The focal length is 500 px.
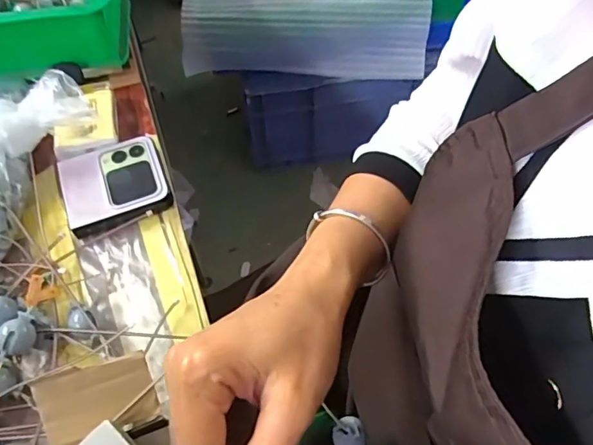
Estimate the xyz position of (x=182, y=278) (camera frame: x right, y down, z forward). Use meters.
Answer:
(-0.094, 0.046, 0.412)

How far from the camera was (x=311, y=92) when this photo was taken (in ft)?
3.64

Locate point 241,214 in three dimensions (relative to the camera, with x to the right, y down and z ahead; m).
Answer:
(-0.141, -0.021, 1.282)

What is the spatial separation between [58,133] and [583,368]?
0.42 meters

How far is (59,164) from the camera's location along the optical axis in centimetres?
45.7

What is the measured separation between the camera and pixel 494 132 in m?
0.23

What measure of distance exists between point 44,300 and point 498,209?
0.34 metres

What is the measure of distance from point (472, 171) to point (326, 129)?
102.7 centimetres

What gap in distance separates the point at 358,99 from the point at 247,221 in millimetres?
403

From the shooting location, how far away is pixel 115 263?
1.379ft

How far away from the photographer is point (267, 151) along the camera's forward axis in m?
1.27

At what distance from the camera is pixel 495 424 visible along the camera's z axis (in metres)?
0.18

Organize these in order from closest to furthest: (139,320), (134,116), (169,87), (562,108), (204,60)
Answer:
(562,108) → (139,320) → (134,116) → (204,60) → (169,87)

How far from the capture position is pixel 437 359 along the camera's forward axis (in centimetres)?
23.2

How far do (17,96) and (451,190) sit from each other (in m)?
0.43

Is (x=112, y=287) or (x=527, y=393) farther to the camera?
(x=112, y=287)

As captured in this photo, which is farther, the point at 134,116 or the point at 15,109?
the point at 134,116

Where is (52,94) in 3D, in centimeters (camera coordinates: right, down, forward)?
(-20.7, -10.8, 42.4)

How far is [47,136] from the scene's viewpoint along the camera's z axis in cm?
44.4

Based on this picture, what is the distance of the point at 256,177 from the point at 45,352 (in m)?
0.98

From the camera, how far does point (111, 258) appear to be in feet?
1.39

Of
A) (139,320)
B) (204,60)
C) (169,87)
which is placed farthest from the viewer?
(169,87)

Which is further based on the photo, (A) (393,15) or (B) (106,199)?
(A) (393,15)
